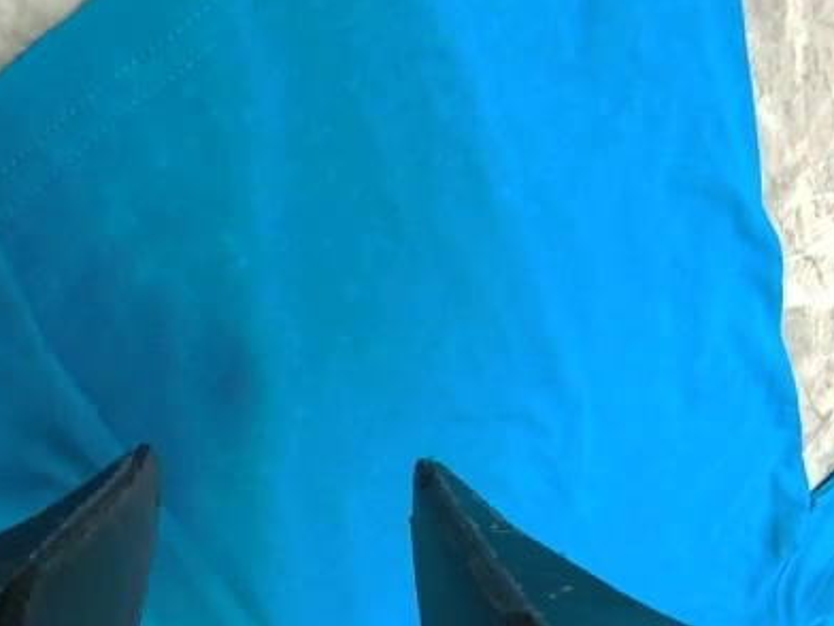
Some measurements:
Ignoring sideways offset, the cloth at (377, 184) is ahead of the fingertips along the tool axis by 87 mm.
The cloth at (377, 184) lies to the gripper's right.
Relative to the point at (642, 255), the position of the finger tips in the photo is lower.
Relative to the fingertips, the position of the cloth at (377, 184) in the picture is higher.
